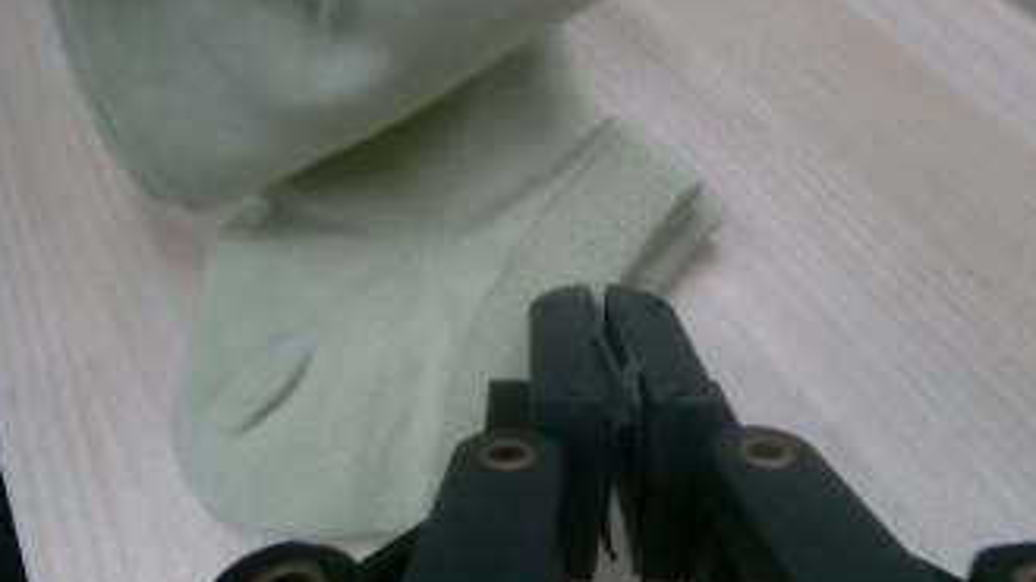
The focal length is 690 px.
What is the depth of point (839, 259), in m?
0.122
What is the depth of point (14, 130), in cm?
16.8
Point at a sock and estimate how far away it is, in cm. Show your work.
Location: (385, 259)
Endpoints: (200, 491), (592, 104)
Size in pixels = √((592 - 200)² + (491 - 104)²) = 551 px
True size ≈ 9.8 cm
Distance = focal length · true size / size in pixels = 690 · 9.8 / 551 = 12.3 cm
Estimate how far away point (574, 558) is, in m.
0.074
